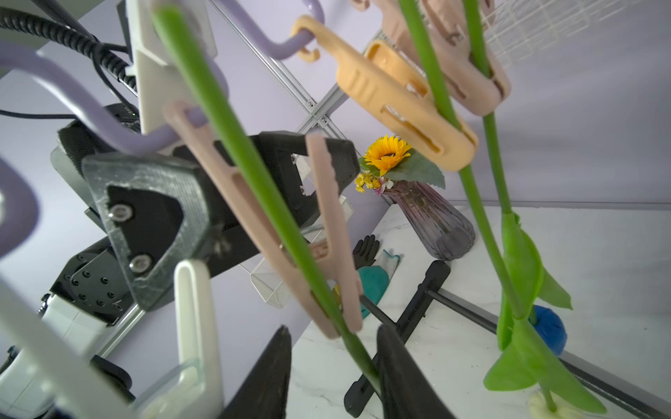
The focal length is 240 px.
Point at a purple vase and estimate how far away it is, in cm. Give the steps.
Location: (446, 232)
Edge pixels: (415, 230), (448, 202)
Size in the image = √((448 − 415)² + (230 − 202)²) = 43 px
Actual size ≈ 8.2 cm
Depth = focal length × actual size ÷ size in the image = 240 × 8.2 ÷ 43 = 45.8 cm
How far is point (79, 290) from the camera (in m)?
0.195
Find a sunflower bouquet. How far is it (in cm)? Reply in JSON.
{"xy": [390, 163], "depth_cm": 37.3}
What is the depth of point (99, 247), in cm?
19.5
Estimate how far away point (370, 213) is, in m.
0.847
